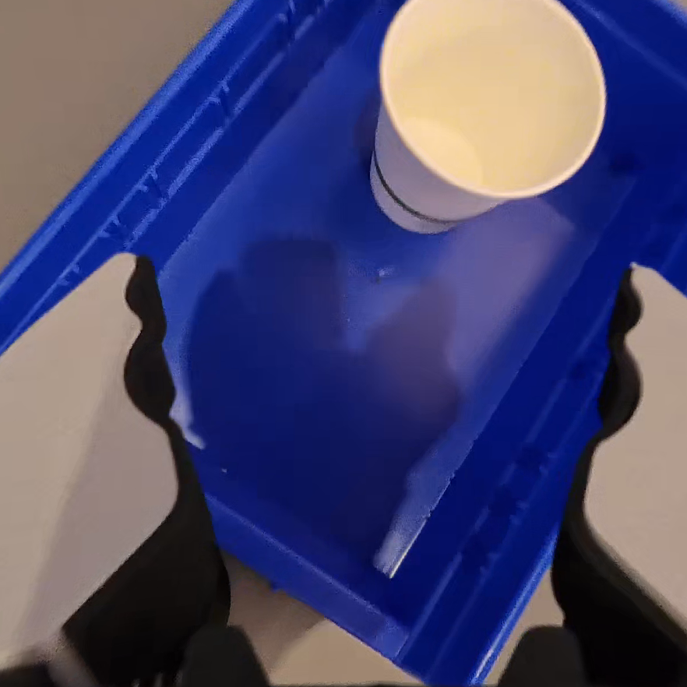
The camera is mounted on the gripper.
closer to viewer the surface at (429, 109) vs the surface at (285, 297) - The surface at (429, 109).
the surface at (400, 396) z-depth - 328 mm.
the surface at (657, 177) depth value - 324 mm.
